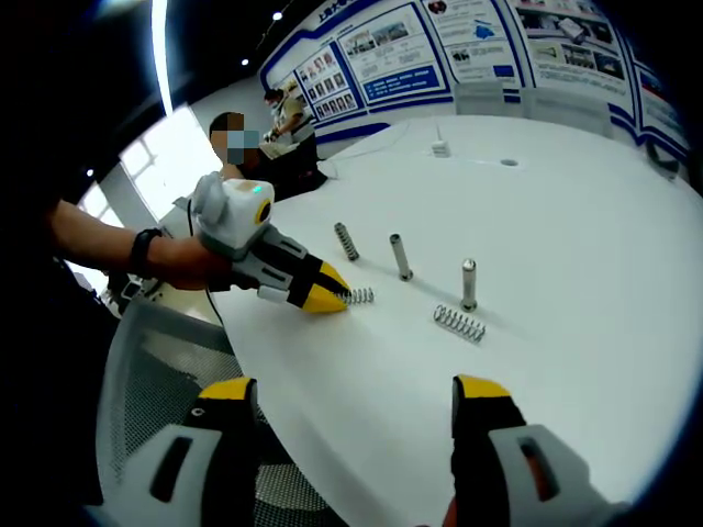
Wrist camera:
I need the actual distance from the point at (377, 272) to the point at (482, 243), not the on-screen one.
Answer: roughly 139 mm
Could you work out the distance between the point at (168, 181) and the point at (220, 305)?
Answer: roughly 4305 mm
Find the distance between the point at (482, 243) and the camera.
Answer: roughly 254 mm
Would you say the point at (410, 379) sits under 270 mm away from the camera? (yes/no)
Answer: yes
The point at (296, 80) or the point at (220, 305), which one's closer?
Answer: the point at (220, 305)
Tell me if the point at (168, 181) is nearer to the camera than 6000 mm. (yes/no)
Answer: yes
